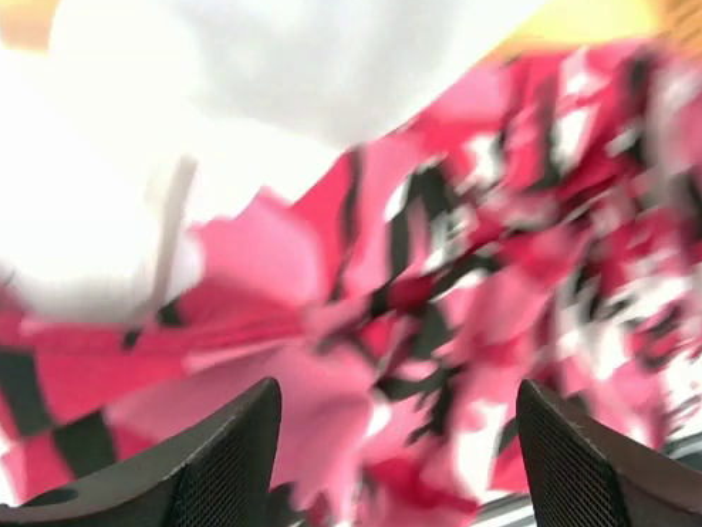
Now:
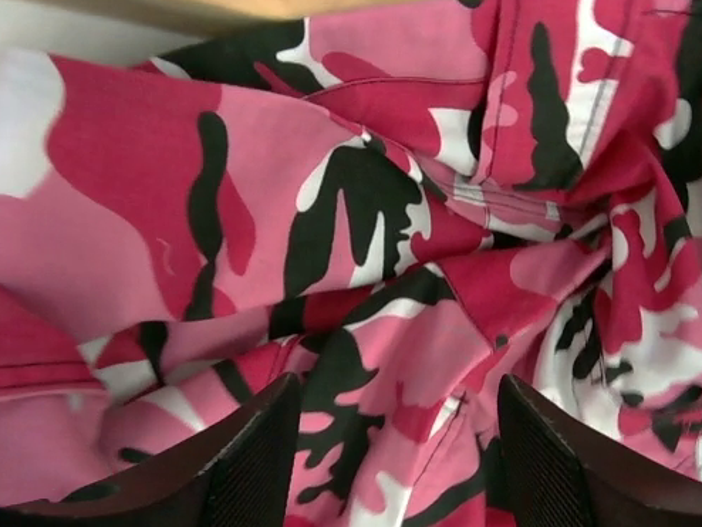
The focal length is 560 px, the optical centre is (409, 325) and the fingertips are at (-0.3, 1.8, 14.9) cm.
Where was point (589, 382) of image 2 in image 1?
[600, 321]
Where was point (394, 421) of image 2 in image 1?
[477, 362]
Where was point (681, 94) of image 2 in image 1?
[624, 117]
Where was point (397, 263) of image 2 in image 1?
[454, 252]
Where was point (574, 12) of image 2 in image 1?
[558, 72]
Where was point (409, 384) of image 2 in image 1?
[487, 331]
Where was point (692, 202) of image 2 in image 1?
[647, 183]
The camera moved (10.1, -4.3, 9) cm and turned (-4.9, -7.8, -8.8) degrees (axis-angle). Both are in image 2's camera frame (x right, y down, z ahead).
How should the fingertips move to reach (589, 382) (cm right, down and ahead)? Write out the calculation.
Match in image 1: (600, 321)
Lens distortion: small
Without the rotation = (600, 321) rotated by (4.9, 7.8, 8.8) degrees = (692, 309)
Shift in x = 692 - 589 = 103 px
Pixels from centre = 692 - 409 = 283 px
Depth = (focal length * move right - pixels from centre * move ahead) / shift = (560 * 10.1 - 283 * 9) / 103 = (5656 - 2547) / 103 = 3109 / 103 = 30.2 cm
Right of the camera = (x - centre x) * depth / focal length = (589 - 409) * 30.2 / 560 = 9.7 cm
Down from the camera = (y - centre y) * depth / focal length = (382 - 325) * 30.2 / 560 = 3.1 cm
From the fingertips = (right, down, depth) - fingertips = (9.7, 3.1, 30.2) - (-0.3, 1.8, 14.9) = (10.0, 1.3, 15.3) cm
Between the fingers? no
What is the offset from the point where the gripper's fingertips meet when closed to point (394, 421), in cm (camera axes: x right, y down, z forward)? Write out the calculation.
Match in image 1: (477, 362)
Lens distortion: small
Without the rotation = (477, 362) rotated by (4.9, 7.8, 8.8) degrees = (553, 331)
Shift in x = 553 - 394 = 159 px
Pixels from centre = 553 - 409 = 144 px
Depth = (focal length * move right - pixels from centre * move ahead) / shift = (560 * 10.1 - 144 * 9) / 159 = (5656 - 1296) / 159 = 4360 / 159 = 27.4 cm
Right of the camera = (x - centre x) * depth / focal length = (394 - 409) * 27.4 / 560 = -0.7 cm
Down from the camera = (y - centre y) * depth / focal length = (421 - 325) * 27.4 / 560 = 4.7 cm
From the fingertips = (right, down, depth) - fingertips = (-0.7, 4.7, 27.4) - (-0.3, 1.8, 14.9) = (-0.4, 2.9, 12.5) cm
Between the fingers? no
